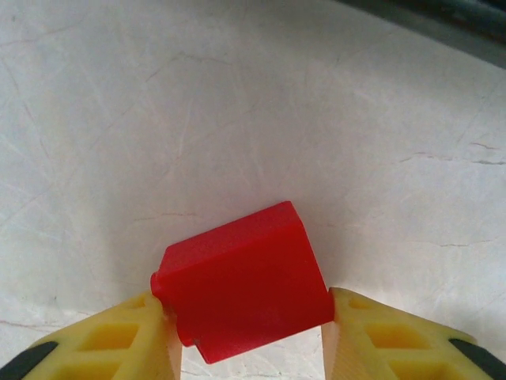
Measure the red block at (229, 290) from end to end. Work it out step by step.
Physical span ≈ 3.6 cm
Opposite edges: (176, 312), (314, 258)
Span in pixels = sqrt((314 - 176)^2 + (312 - 258)^2) = 148 px
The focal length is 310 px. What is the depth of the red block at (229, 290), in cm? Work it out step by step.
Depth = focal length * physical span / span in pixels = 310 * 3.6 / 148 = 7.5 cm
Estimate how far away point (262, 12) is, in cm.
7.4
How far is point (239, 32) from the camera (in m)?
0.075
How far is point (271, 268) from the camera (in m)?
0.075
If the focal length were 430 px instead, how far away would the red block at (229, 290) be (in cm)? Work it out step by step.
Depth = focal length * physical span / span in pixels = 430 * 3.6 / 148 = 10.5 cm
